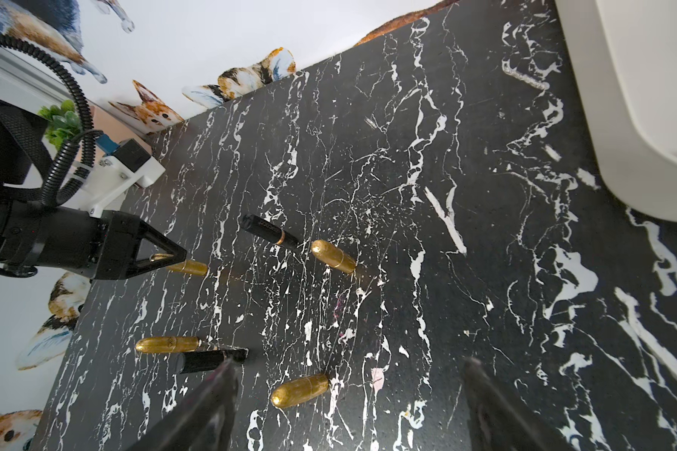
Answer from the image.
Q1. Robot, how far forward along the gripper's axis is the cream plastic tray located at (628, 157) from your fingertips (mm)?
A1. 108 mm more.

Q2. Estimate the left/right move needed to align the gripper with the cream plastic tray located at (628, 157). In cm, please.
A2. Roughly 18.1 cm right for the cream plastic tray located at (628, 157).

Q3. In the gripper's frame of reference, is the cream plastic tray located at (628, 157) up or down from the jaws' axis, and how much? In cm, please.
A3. In gripper coordinates, the vertical correction needed to align with the cream plastic tray located at (628, 157) is 5.3 cm up.

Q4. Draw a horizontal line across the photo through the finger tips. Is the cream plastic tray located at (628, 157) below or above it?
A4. The cream plastic tray located at (628, 157) appears above the finger tips in the photo.

